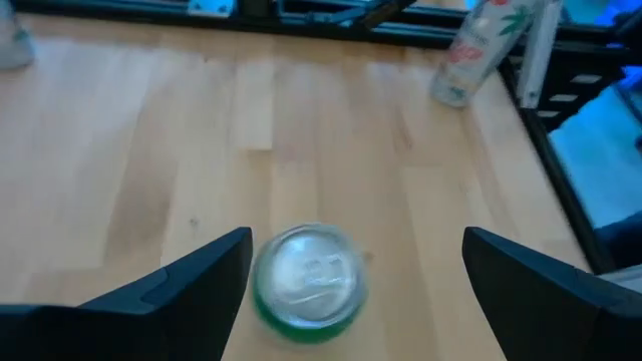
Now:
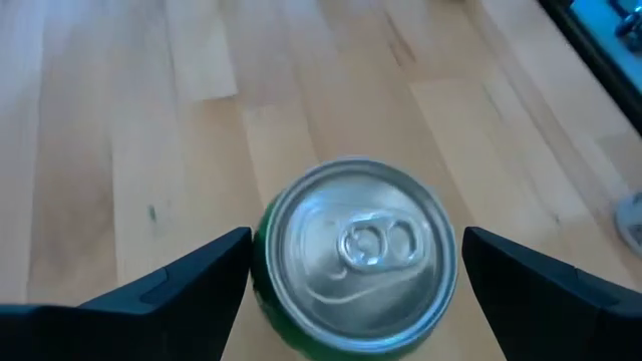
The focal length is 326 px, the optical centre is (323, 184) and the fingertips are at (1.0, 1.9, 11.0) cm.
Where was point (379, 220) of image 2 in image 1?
[323, 260]
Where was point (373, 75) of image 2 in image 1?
[375, 154]
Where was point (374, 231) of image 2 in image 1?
[319, 265]
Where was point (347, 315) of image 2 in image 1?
[302, 309]
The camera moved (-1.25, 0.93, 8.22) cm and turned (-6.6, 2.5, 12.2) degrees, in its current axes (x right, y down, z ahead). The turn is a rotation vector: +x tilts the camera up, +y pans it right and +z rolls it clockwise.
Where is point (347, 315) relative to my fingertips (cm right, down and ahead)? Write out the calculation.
Match in image 1: (302, 309)
Lens distortion: small
Without the rotation = (302, 309) rotated by (6.6, -2.5, -12.2) degrees = (311, 271)
Shift in y = 271 - 315 = -44 px
Pixels from centre = 271 - 184 = 87 px
Depth = (focal length * move down - pixels from centre * move ahead) / shift = (326 * 0.93 - 87 * 8.22) / (-44) = (303.18 - 715.14) / (-44) = -411.96 / (-44) = 9.4 cm
Right of the camera = (x - centre x) * depth / focal length = (347 - 323) * 9.4 / 326 = 0.7 cm
Down from the camera = (y - centre y) * depth / focal length = (315 - 184) * 9.4 / 326 = 3.8 cm
From the fingertips = (right, down, depth) - fingertips = (0.7, 3.8, 9.4) - (1.0, 1.9, 11.0) = (-0.3, 1.9, -1.6) cm
If I closed now, would that point be between the fingertips? maybe
